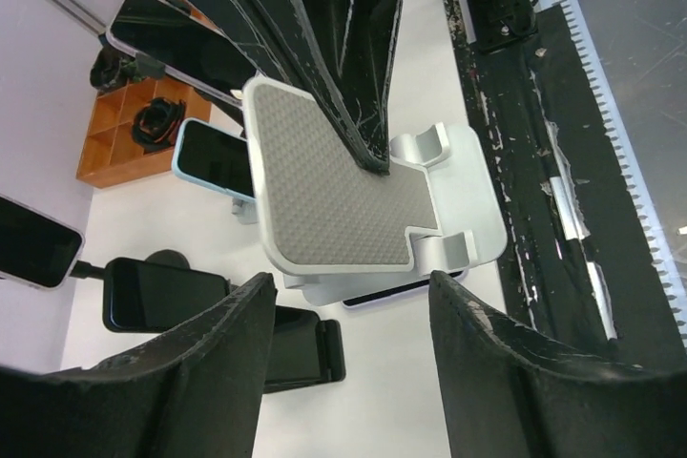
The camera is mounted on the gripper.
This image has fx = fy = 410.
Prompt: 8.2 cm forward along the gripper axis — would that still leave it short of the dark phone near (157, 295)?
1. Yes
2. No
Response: 1

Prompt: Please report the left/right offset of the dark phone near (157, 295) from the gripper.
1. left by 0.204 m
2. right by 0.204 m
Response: 1

